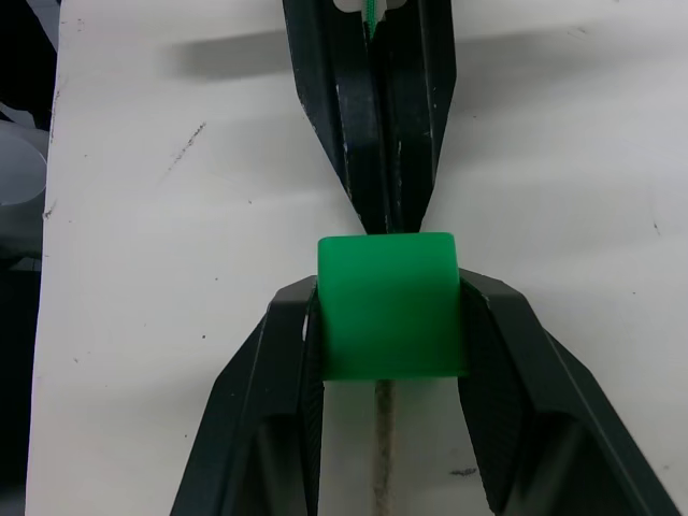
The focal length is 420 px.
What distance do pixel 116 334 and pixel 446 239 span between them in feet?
0.279

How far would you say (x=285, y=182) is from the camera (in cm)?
11.8

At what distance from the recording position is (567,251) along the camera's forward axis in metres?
0.109

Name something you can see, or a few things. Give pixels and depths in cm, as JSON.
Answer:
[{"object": "dark green block", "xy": [389, 306], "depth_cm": 8.0}]

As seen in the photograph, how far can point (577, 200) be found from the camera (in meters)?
0.113

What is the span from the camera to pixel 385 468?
9.3cm

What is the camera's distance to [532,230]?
111 millimetres

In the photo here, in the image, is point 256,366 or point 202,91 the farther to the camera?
point 202,91

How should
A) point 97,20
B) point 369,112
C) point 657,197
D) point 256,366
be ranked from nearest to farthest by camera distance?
point 256,366 → point 369,112 → point 657,197 → point 97,20

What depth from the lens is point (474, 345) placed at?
76 millimetres

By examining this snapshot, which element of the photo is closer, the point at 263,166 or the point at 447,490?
the point at 447,490

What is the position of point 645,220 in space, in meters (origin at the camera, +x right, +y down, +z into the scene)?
(0.081, -0.009, 0.111)

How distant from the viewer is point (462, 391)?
84 mm

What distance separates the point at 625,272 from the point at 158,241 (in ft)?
0.403

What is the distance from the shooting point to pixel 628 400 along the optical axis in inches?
3.84

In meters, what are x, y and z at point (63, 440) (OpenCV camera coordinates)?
(-0.067, 0.044, 0.100)

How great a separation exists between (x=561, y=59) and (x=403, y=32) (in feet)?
0.231

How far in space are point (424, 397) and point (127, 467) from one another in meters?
0.071
